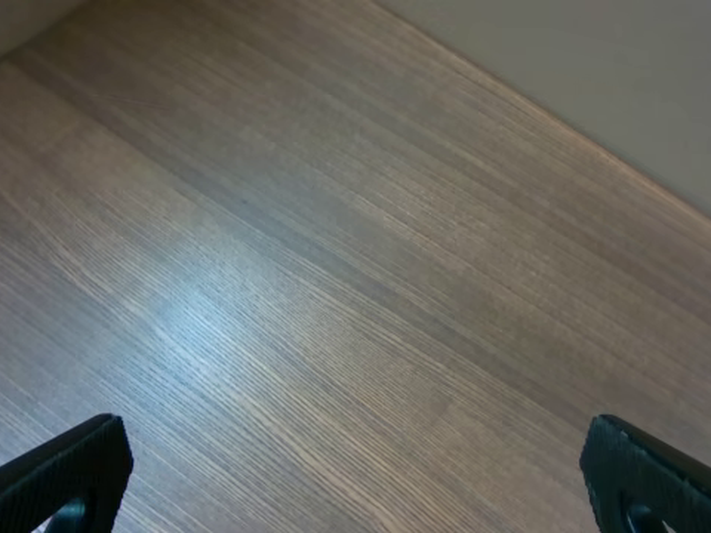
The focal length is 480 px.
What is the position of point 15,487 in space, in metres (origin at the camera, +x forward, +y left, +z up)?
(0.066, 0.046, -0.030)

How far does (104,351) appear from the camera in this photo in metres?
0.33

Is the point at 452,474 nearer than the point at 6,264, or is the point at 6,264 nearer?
the point at 452,474

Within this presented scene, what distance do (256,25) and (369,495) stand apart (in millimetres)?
421

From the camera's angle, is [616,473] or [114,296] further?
[114,296]

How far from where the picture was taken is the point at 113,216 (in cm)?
37.2

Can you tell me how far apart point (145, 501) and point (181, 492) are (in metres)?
0.02

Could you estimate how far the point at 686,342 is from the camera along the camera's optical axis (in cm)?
38.2

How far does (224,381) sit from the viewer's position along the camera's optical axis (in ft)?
1.10

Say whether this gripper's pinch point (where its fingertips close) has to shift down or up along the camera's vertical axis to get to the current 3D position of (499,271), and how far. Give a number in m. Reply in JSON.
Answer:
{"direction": "up", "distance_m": 0.030}

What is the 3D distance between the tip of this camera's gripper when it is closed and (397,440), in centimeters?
25.4

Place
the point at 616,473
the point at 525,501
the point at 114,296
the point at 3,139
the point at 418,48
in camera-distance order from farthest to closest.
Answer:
the point at 418,48 > the point at 3,139 > the point at 114,296 > the point at 525,501 > the point at 616,473

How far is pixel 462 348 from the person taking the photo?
36.1 cm

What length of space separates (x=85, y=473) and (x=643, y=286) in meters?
0.43

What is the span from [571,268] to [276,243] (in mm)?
243

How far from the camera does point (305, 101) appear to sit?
0.43m

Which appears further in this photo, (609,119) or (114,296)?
(609,119)

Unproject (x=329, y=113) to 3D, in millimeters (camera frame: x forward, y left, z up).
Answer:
(430, 23, 137)

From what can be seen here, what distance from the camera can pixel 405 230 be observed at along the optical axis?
39.4 cm

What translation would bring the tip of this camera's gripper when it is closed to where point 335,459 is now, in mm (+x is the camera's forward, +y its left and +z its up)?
(228, 14, -96)

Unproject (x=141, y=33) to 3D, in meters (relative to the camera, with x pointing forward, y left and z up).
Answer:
(0.442, 0.197, 0.215)

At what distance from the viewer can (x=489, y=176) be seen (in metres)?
0.42

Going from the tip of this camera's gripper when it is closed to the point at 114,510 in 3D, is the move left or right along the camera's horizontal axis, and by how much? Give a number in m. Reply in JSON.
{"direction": "left", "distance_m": 0.046}

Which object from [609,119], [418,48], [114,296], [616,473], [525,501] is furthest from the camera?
[418,48]

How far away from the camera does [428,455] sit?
33.0 centimetres

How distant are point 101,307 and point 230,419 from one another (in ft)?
0.41

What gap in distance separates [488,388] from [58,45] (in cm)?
46.8
